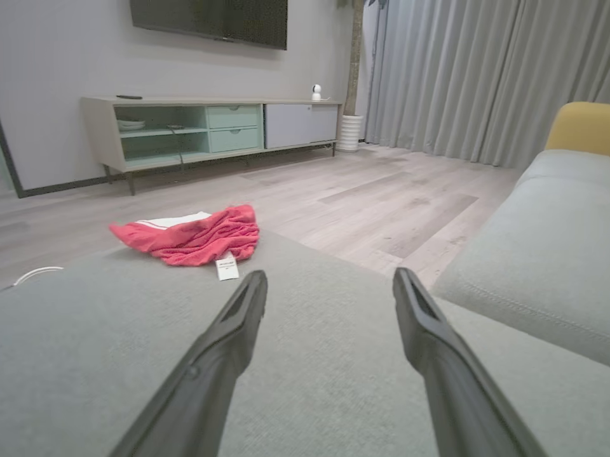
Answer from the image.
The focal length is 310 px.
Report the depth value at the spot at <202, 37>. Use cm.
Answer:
About 220 cm.
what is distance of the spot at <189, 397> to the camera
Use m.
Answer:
About 0.06 m.
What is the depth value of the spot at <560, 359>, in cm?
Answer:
About 30 cm.
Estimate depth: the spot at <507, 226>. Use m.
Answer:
About 0.71 m.
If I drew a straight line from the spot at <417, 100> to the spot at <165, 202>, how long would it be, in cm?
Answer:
About 304 cm.
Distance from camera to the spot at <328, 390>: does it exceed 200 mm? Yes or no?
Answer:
Yes.
